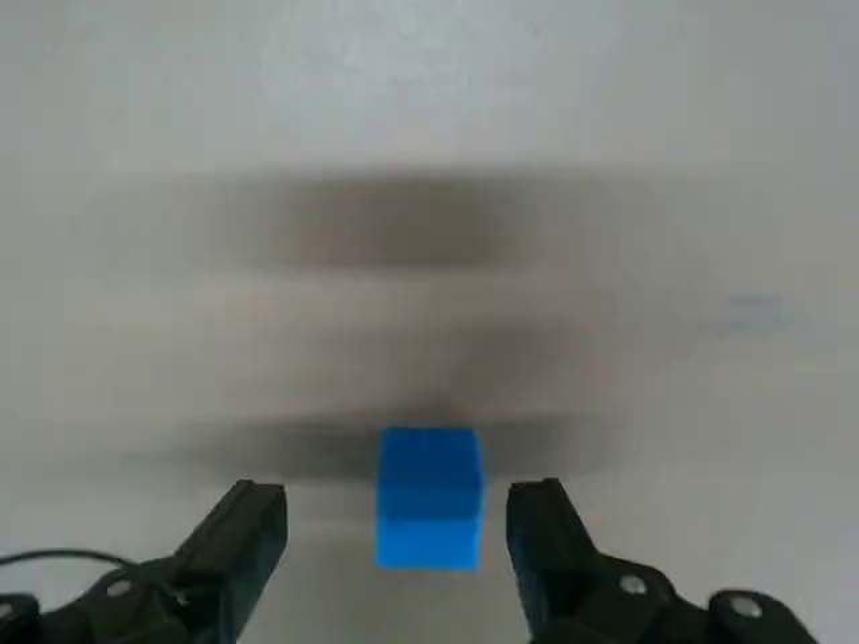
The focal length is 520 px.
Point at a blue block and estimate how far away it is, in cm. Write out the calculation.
Location: (431, 475)
Endpoints: (428, 568), (431, 429)
Size in pixels = sqrt((431 - 428)**2 + (568 - 429)**2) = 139 px
Physical size ~ 4.7 cm
Depth = focal length * physical size / size in pixels = 520 * 4.7 / 139 = 17.6 cm
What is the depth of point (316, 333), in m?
0.18
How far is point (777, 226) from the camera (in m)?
0.17
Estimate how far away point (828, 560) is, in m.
0.23
